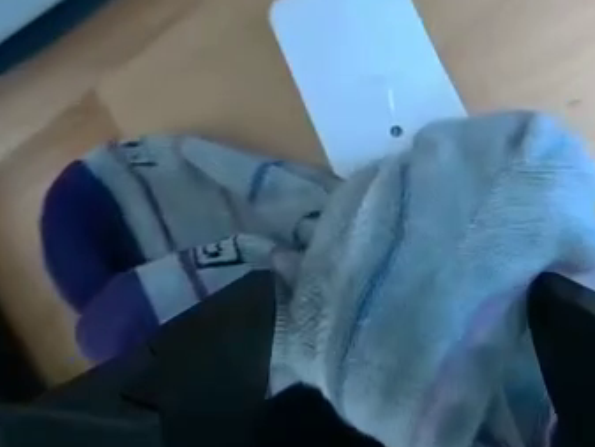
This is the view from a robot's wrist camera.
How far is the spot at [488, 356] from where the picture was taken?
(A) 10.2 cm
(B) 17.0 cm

(A)

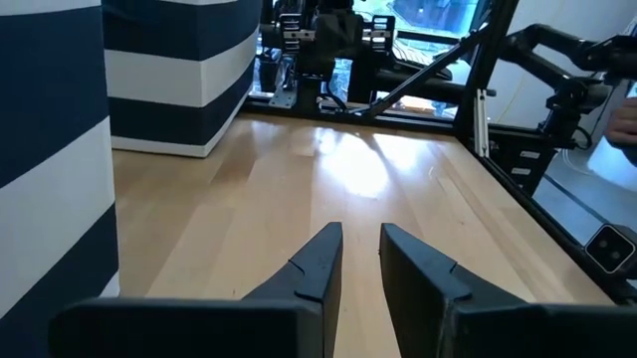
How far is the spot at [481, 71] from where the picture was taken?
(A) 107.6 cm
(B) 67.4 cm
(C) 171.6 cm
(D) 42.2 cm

(B)

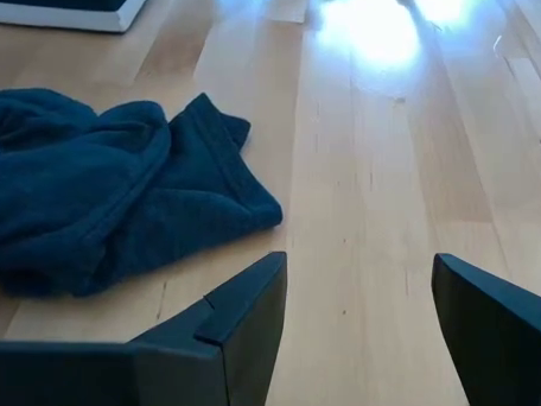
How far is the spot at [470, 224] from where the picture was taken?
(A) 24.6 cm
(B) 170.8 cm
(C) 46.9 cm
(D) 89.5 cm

(A)

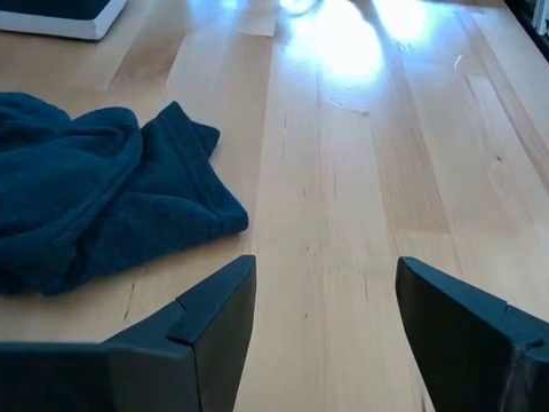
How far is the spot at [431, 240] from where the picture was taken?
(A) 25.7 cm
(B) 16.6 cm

(A)

